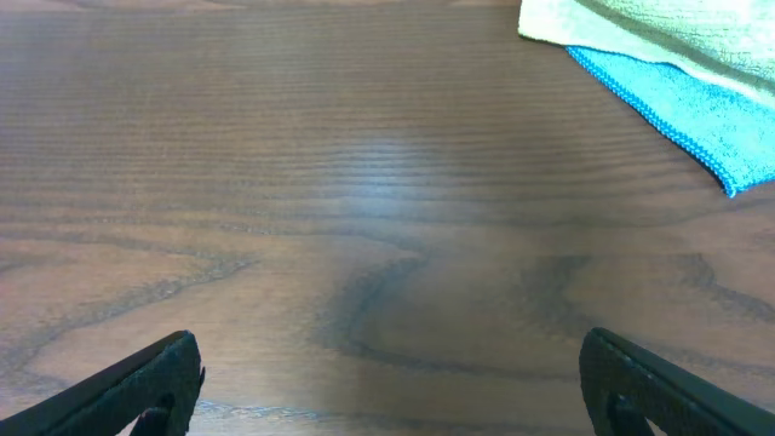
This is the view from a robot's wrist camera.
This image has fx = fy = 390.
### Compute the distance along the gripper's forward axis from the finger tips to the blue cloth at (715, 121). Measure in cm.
About 14.5 cm, forward only.

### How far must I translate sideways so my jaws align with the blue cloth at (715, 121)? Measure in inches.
That's 7.1 in to the right.

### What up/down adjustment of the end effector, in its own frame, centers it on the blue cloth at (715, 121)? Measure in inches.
Go 1.2 in up.

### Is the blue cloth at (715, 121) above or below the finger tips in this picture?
In the picture, the blue cloth at (715, 121) is above the finger tips.

